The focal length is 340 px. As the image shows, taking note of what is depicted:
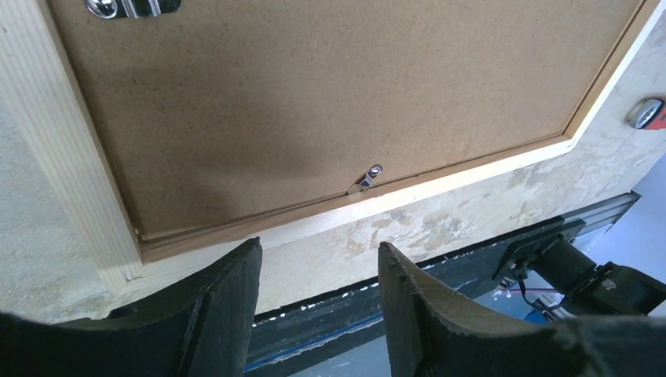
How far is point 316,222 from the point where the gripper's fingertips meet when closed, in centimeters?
2.6

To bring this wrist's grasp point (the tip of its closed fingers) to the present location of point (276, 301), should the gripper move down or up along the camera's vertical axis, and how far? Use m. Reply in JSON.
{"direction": "down", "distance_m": 0.054}

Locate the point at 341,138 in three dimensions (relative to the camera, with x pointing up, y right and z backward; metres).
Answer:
(0.024, 0.001, -0.157)

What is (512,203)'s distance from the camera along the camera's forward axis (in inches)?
13.57

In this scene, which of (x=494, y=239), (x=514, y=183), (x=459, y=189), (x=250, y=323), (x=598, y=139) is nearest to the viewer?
(x=250, y=323)

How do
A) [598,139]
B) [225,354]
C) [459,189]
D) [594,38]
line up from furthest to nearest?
[598,139] > [459,189] > [594,38] > [225,354]

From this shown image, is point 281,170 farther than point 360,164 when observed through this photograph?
No

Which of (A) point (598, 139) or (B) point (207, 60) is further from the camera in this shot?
(A) point (598, 139)

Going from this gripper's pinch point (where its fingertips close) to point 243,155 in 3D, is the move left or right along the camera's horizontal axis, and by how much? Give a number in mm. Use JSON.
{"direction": "left", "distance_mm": 31}

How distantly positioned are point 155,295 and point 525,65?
210mm

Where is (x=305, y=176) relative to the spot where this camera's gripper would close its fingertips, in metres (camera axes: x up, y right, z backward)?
(0.031, -0.007, -0.012)

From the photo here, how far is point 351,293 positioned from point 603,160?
354 millimetres

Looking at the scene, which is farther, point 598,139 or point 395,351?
point 598,139

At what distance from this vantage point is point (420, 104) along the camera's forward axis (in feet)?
0.551

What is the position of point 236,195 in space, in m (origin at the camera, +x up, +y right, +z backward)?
(-0.002, -0.044, -0.148)

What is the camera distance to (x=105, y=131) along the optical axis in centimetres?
10.8

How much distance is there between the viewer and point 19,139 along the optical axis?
0.106m

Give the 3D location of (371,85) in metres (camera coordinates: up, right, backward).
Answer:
(0.046, 0.014, -0.146)

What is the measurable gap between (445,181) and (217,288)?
0.159 m

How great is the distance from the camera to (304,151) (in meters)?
0.151

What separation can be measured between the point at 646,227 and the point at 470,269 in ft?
1.545

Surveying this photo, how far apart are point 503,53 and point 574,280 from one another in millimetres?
397

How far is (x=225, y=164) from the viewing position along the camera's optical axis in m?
0.136

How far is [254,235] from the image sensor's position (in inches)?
6.13

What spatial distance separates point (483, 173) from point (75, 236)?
0.744ft

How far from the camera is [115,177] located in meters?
0.118

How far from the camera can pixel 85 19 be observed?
0.089 meters
